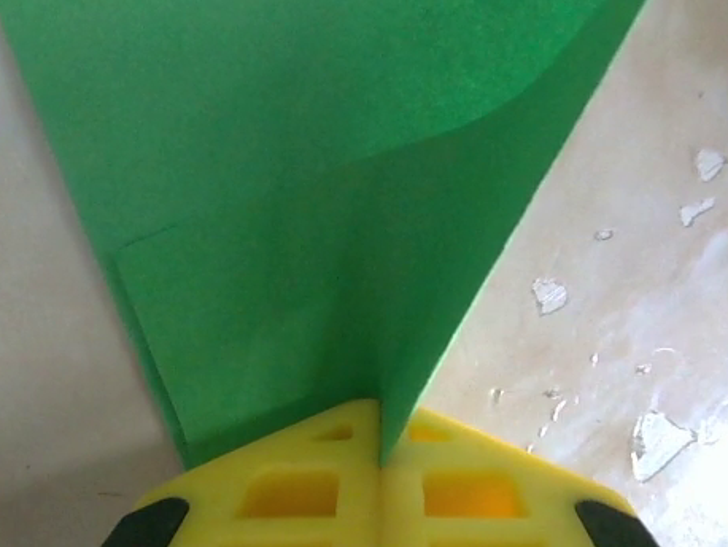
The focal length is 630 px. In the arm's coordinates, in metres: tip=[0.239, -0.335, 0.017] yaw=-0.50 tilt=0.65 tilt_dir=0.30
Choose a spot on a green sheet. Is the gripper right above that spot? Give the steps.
Green sheet: pixel (313, 45)
Spot straight below the gripper: (372, 428)
Error right in the picture ≈ -0.011 m
Error up in the picture ≈ 0.057 m
Picture right, in the arm's axes = (cos(yaw), sin(yaw)) = (cos(-0.50), sin(-0.50)) = (0.878, -0.479)
Picture up, in the arm's axes = (-sin(yaw), cos(yaw)) = (0.479, 0.878)
Move = error right * picture right + error up * picture up = -0.011 * (0.878, -0.479) + 0.057 * (0.479, 0.878) = (0.018, 0.055) m
New position = tip + move = (0.239, -0.335) + (0.018, 0.055) = (0.257, -0.280) m
Distance to move = sqrt(0.018^2 + 0.055^2) = 0.058 m
Lined up (within 0.02 m)? 0.058 >= 0.02, so no
